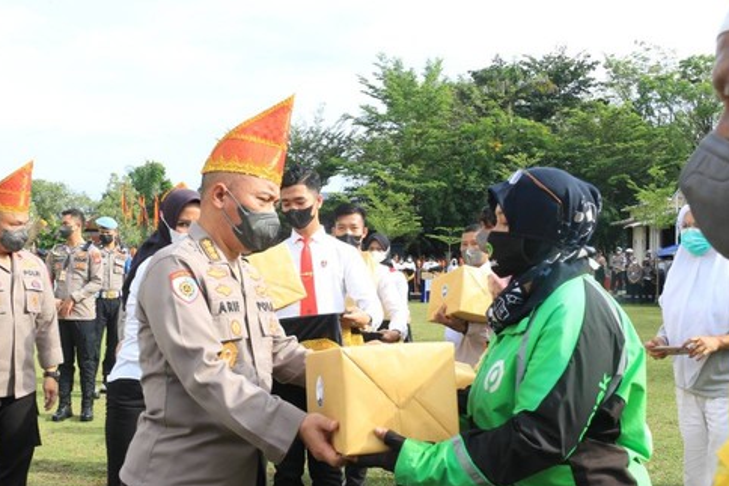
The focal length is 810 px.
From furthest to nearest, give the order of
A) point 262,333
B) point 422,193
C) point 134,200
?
1. point 134,200
2. point 422,193
3. point 262,333

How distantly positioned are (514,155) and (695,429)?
35095 millimetres

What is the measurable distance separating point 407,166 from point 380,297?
112 ft

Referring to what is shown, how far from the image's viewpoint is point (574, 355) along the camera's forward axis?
2.25 m

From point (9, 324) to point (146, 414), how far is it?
2.68m

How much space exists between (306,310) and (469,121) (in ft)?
124

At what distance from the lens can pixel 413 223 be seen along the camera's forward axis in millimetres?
37174

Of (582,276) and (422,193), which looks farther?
(422,193)

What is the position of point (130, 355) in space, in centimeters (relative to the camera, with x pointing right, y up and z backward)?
(-127, -61, -436)

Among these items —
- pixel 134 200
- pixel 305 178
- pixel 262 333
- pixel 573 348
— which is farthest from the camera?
pixel 134 200

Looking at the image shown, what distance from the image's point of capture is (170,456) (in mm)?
2761

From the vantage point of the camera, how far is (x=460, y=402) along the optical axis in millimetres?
2907

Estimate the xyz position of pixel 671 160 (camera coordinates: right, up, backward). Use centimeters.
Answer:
(1415, 382, -3761)

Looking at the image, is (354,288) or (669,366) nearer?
(354,288)

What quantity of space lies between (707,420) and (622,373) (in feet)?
8.40

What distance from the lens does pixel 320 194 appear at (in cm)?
563

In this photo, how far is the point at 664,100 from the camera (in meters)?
41.9

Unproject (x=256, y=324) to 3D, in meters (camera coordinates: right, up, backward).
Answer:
(-0.41, -0.31, -3.07)

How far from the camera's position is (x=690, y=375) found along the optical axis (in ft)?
15.2

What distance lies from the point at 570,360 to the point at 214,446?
4.17ft

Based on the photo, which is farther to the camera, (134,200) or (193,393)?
(134,200)

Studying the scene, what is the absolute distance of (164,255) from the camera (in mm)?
2867

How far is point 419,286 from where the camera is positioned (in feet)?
112
